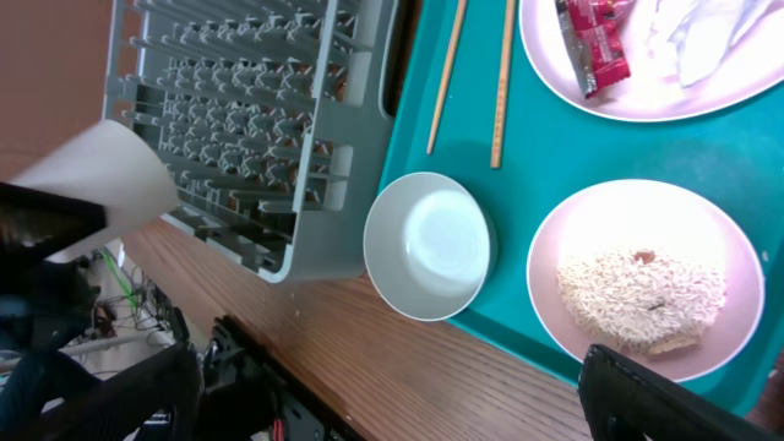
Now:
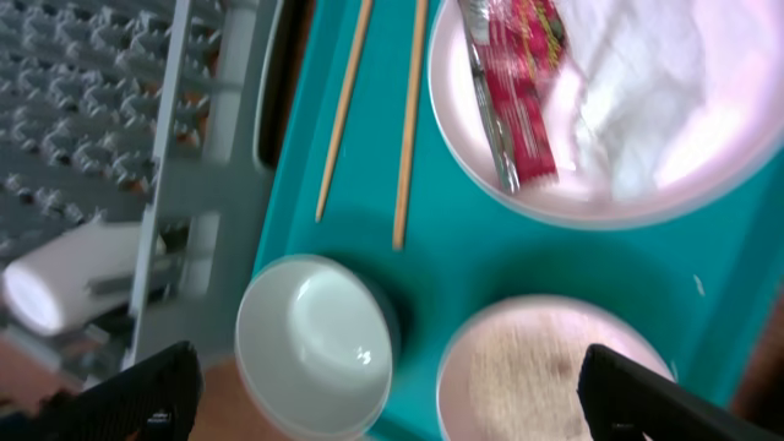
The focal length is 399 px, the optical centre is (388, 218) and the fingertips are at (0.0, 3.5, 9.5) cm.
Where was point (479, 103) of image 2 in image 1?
[562, 29]
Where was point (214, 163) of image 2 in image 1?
[352, 105]
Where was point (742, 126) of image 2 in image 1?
out of view
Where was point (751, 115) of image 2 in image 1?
out of view
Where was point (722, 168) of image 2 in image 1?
out of view
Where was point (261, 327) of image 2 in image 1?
[384, 235]
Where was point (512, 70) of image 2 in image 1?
[592, 2]
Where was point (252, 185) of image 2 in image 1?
[378, 127]
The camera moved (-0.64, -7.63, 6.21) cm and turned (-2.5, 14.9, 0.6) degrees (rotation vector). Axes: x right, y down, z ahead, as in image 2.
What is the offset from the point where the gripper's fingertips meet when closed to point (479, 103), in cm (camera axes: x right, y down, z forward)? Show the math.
Same point in image 1: (562, 29)
Lens distortion: small
Corrected for the turn = (562, 29) rotated by (2.5, -14.9, -0.6) degrees = (449, 21)
Parallax in y = 21 - 103 = -82 px
Pixels from centre = 21 - 218 = -197 px
Depth = (focal length * move down - pixels from centre * move ahead) / parallax = (399 * (-7.63) - (-197) * 6.21) / (-82) = (-3044.37 - (-1223.37)) / (-82) = -1821 / (-82) = 22.2 cm
Right of the camera = (x - centre x) * depth / focal length = (479 - 388) * 22.2 / 399 = 5.1 cm
Down from the camera = (y - centre y) * depth / focal length = (103 - 218) * 22.2 / 399 = -6.4 cm
Offset = (right, down, depth) - fingertips = (5.1, -6.4, 22.2) - (0.0, 3.5, 9.5) = (5.1, -9.9, 12.7) cm
Between the fingers? no
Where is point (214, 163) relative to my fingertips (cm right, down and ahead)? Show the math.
Same point in image 1: (352, 105)
Lens distortion: small
Corrected for the turn = (352, 105) rotated by (2.5, -14.9, -0.6) degrees = (240, 79)
Parallax in y = 79 - 163 = -84 px
Pixels from centre = 79 - 218 = -139 px
Depth = (focal length * move down - pixels from centre * move ahead) / parallax = (399 * (-7.63) - (-139) * 6.21) / (-84) = (-3044.37 - (-863.19)) / (-84) = -2181.18 / (-84) = 26.0 cm
Right of the camera = (x - centre x) * depth / focal length = (214 - 388) * 26.0 / 399 = -11.3 cm
Down from the camera = (y - centre y) * depth / focal length = (163 - 218) * 26.0 / 399 = -3.6 cm
Offset = (right, down, depth) - fingertips = (-11.3, -3.6, 26.0) - (0.0, 3.5, 9.5) = (-11.3, -7.1, 16.5) cm
Between the fingers? no
